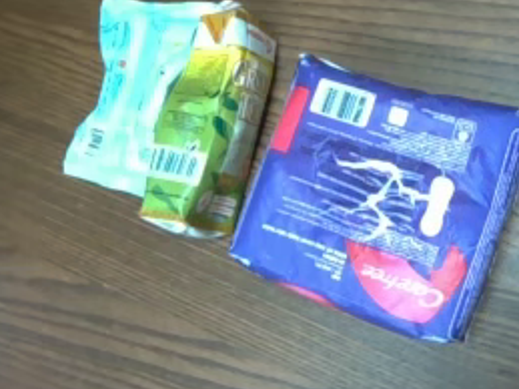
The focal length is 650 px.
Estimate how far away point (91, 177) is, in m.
0.439
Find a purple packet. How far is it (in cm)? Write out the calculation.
Position in the image: (393, 163)
Opposite edges: (269, 150), (498, 235)
Size in pixels = √((498 - 269)² + (235 - 150)²) = 244 px
Real size ≈ 12.4 cm
Depth = focal length · real size / size in pixels = 650 · 12.4 / 244 = 33.0 cm
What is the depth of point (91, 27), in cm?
48.2
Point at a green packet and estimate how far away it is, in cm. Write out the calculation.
Position in the image: (211, 111)
Opposite edges: (182, 232), (237, 4)
Size in pixels = √((237 - 182)² + (232 - 4)²) = 235 px
Real size ≈ 13.7 cm
Depth = focal length · real size / size in pixels = 650 · 13.7 / 235 = 37.9 cm
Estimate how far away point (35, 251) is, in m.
0.463
